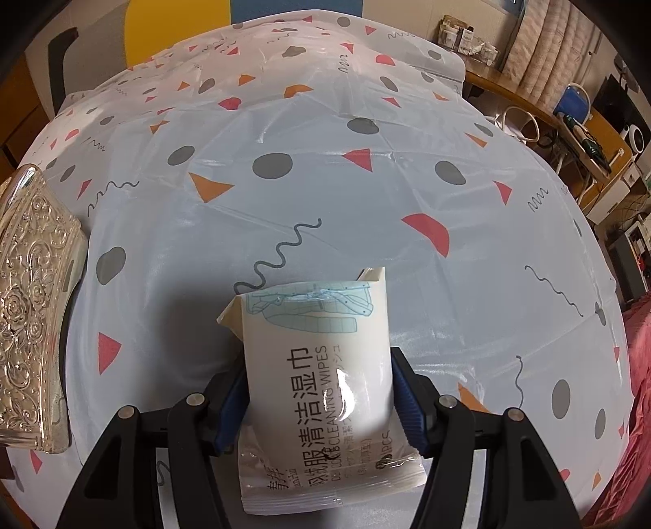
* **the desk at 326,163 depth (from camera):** 17.8 cm.
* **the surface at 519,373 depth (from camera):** 11.6 cm.
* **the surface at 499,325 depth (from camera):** 12.9 cm.
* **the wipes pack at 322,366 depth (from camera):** 8.8 cm.
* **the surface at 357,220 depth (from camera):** 15.6 cm.
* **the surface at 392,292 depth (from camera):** 13.6 cm.
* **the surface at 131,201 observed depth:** 15.7 cm.
